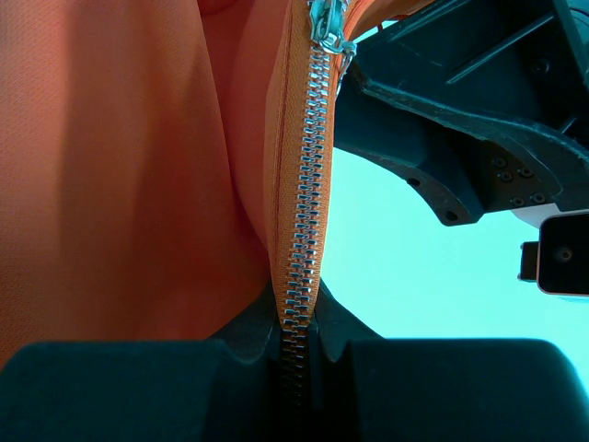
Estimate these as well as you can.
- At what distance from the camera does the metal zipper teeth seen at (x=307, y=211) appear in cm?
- 9.5 cm
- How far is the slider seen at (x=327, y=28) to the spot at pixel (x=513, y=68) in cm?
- 8.5 cm
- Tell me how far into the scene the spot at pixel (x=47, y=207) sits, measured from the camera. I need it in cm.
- 11.6 cm
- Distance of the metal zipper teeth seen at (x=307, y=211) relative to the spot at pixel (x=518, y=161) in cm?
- 13.2 cm
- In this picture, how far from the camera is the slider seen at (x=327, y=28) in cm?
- 9.3 cm
